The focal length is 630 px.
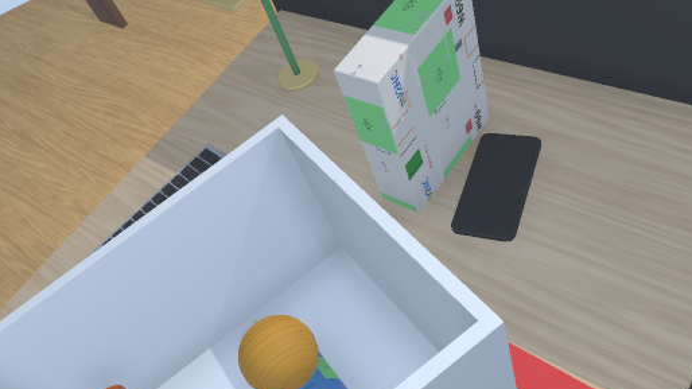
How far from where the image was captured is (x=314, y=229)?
72.4cm

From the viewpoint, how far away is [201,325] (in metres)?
0.70

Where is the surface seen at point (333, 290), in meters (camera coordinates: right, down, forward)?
(-0.015, 0.112, 0.738)

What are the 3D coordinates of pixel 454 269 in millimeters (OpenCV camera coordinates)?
(120, 85, 715)

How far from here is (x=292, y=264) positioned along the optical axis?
2.418 ft

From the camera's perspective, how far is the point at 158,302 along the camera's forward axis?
0.64 meters

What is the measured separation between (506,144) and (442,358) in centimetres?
42.4

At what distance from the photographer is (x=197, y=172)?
90.4 centimetres

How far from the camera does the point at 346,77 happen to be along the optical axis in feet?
2.08

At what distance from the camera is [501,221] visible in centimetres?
72.7

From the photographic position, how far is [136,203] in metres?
0.93

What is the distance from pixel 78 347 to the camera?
2.017 feet

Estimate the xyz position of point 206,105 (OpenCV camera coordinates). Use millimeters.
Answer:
(-226, -143, 1018)
